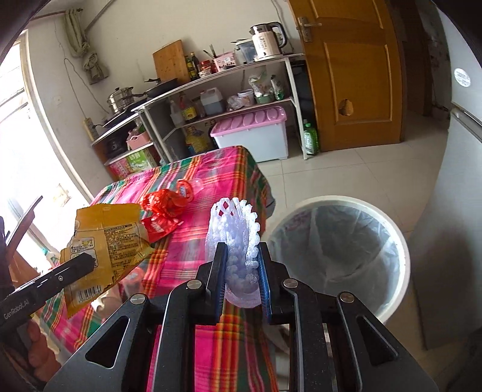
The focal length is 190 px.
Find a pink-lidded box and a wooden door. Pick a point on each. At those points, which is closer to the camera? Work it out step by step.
Pink-lidded box: at (253, 133), depth ≈ 117.0 cm
Wooden door: at (355, 75), depth ≈ 81.5 cm
Comparison: 81.5 < 117.0
Closer: wooden door
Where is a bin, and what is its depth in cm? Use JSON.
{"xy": [392, 235], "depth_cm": 22.1}
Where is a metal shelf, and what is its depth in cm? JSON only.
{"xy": [229, 71], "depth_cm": 91.9}
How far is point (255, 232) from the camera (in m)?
0.115
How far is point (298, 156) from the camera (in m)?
1.280
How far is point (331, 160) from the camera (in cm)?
115.5
